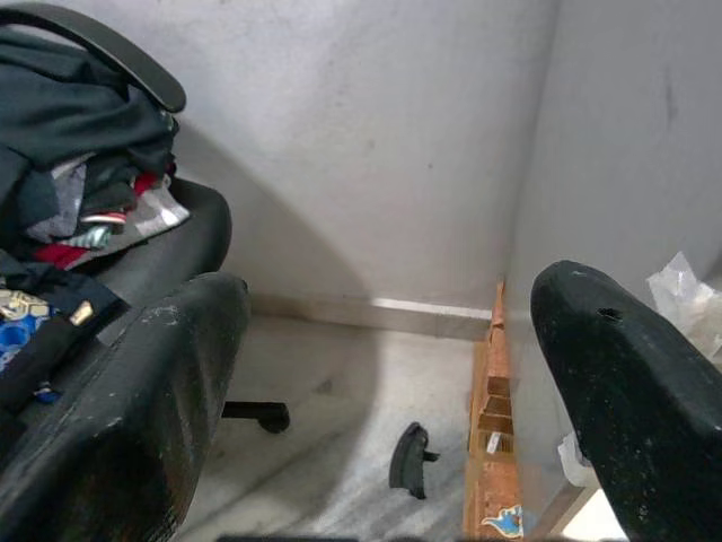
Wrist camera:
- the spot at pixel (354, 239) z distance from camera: 85.4 cm
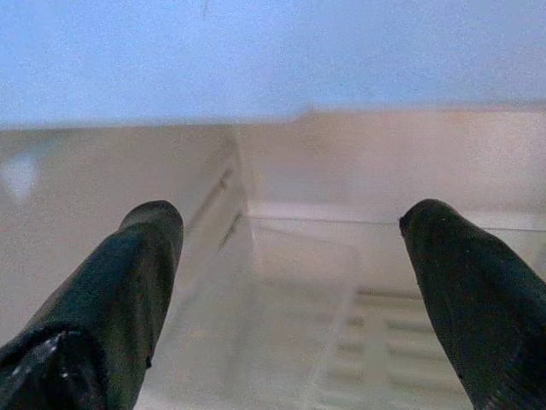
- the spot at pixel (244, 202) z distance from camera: 41.8 cm
